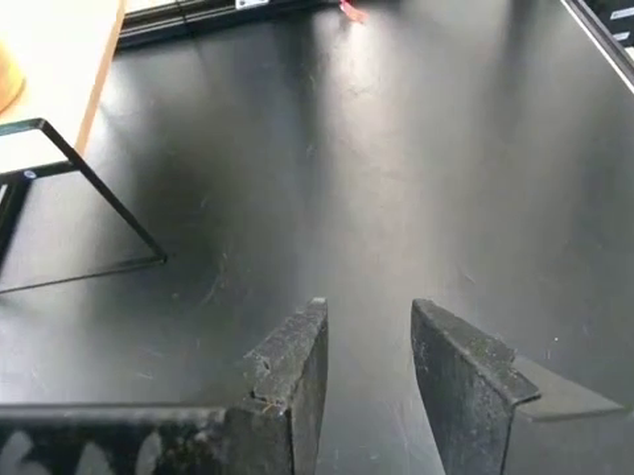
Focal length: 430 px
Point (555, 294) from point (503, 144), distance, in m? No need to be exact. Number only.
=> 0.17
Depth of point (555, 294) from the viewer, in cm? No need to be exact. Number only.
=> 34
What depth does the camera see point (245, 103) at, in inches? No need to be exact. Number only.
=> 22
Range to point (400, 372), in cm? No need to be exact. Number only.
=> 33
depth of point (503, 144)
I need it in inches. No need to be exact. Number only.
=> 17
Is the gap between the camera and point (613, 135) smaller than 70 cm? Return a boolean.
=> true
